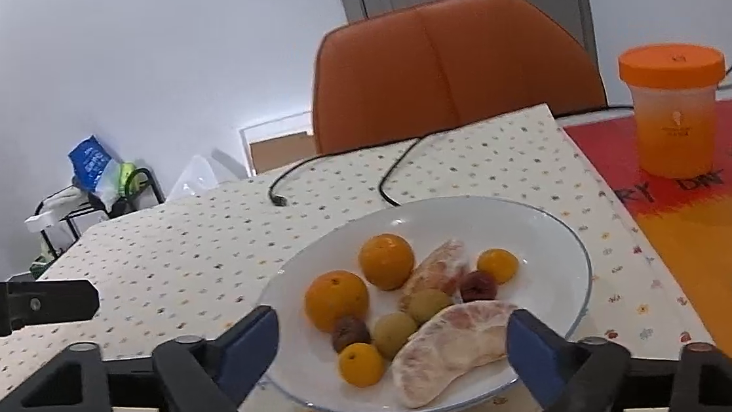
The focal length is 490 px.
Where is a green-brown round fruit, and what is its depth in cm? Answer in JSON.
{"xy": [392, 329], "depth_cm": 27.5}
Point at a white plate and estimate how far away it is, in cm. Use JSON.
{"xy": [552, 281], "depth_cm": 28.4}
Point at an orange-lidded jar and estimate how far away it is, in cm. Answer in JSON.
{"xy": [672, 80], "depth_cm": 34.7}
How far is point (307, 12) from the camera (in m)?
1.691
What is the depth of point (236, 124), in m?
1.881
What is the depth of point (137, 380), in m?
0.080
